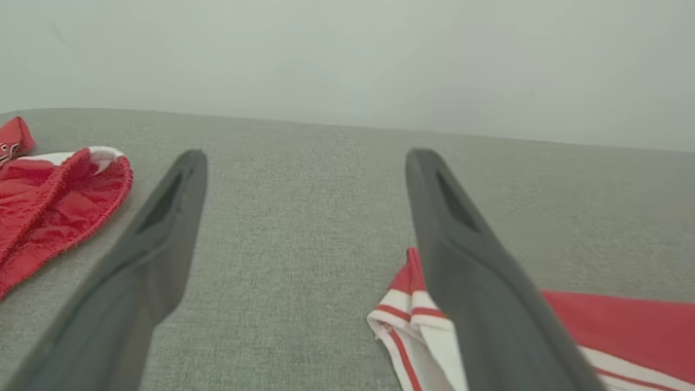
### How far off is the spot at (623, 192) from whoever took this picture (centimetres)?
about 39.6 centimeters

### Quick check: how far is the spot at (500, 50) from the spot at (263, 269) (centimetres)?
about 44.6 centimeters

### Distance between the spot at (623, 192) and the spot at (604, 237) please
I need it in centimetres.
about 7.9 centimeters

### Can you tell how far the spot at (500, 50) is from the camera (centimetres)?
about 59.3 centimeters

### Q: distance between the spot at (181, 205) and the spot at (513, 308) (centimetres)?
about 5.7 centimeters

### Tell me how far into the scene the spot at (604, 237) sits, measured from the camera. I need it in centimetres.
about 33.8 centimeters

